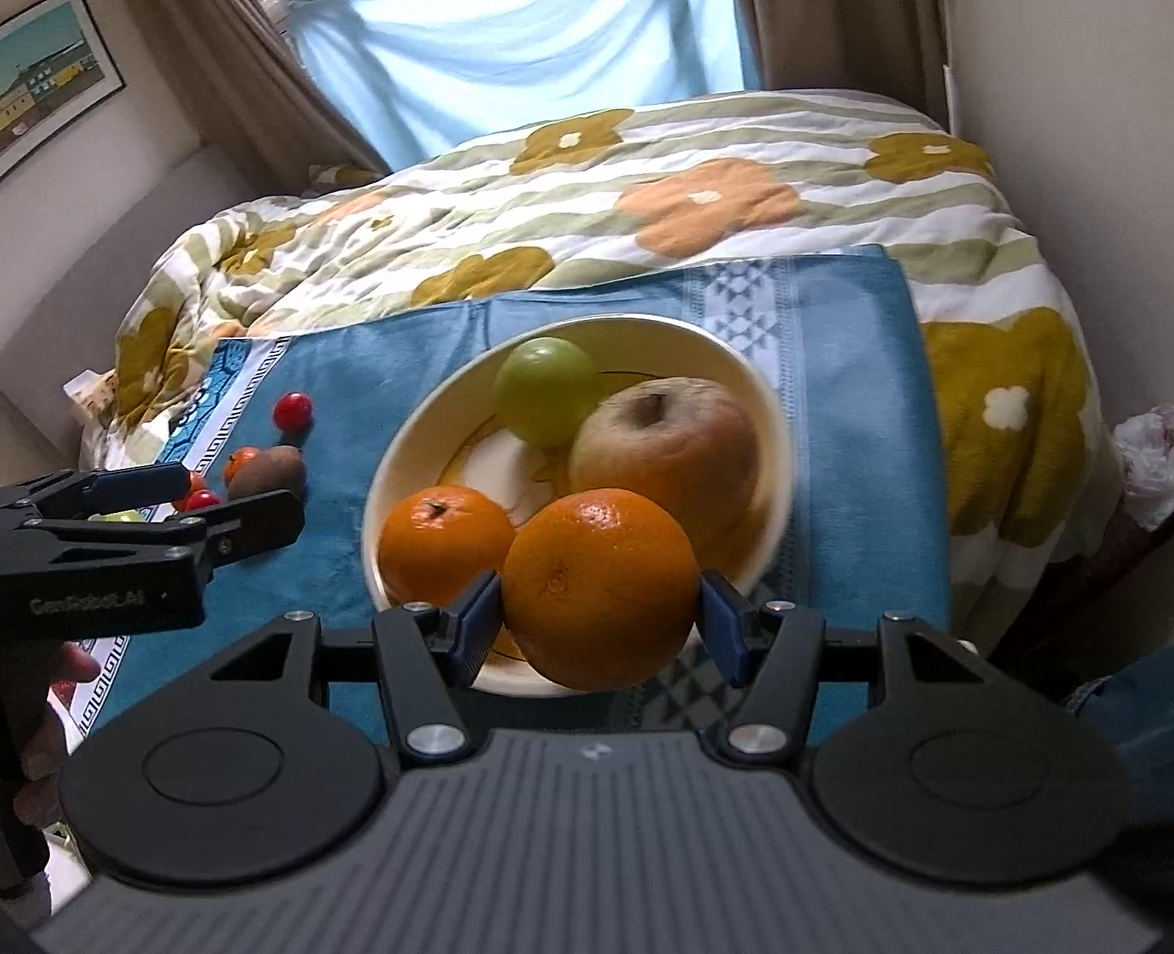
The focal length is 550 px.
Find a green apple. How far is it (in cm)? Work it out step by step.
Pixel: (548, 382)
Edge pixels: (515, 434), (577, 345)
Apparent span = sqrt((577 - 515)^2 + (434 - 345)^2) = 108 px
True span ≈ 5.3 cm
Depth = focal length * true span / apparent span = 550 * 5.3 / 108 = 27.0 cm
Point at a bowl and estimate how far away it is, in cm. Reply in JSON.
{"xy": [450, 442], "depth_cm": 29.5}
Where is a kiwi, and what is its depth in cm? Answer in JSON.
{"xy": [279, 468], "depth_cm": 31.0}
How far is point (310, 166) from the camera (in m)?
1.535
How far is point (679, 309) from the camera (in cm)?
33.2
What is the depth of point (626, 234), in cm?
75.2
